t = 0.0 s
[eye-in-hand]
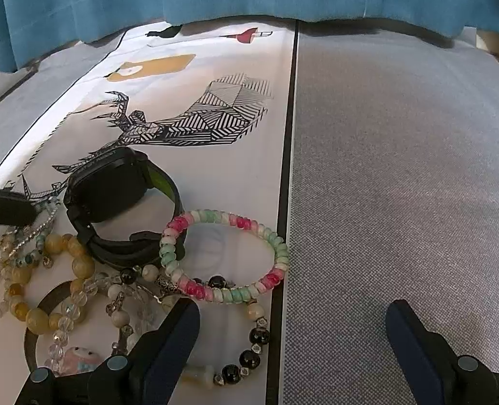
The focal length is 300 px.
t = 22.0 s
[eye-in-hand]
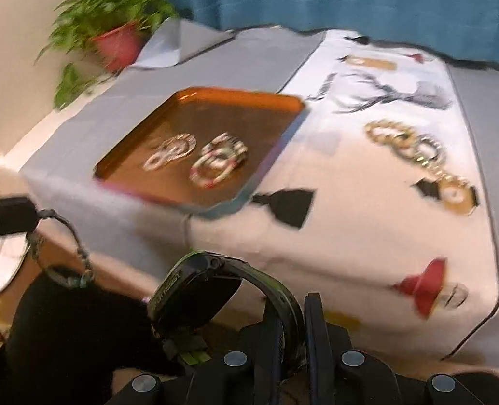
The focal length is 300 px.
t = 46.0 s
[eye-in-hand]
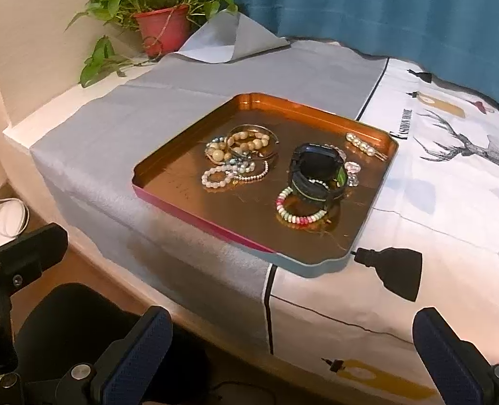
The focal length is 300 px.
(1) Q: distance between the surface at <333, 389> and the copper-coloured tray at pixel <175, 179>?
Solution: 505 mm
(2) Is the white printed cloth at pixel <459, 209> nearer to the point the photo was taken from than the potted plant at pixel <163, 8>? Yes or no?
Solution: yes
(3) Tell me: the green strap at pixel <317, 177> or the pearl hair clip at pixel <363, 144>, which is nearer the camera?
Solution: the green strap
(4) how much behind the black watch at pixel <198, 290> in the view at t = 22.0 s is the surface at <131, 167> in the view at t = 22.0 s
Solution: 285 mm
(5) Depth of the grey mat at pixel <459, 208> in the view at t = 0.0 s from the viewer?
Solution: 143 mm
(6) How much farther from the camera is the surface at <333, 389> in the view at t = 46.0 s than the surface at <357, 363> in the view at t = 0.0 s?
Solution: 401 mm
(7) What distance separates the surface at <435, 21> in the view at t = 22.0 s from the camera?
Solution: 491 mm
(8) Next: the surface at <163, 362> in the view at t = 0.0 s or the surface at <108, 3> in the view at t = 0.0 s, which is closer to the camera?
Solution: the surface at <163, 362> in the view at t = 0.0 s
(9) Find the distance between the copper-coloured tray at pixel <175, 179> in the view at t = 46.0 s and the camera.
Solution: 332 mm
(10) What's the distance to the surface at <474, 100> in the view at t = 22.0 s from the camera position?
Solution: 413 mm
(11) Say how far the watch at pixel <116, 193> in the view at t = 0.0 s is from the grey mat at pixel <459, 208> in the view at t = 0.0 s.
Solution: 197 mm
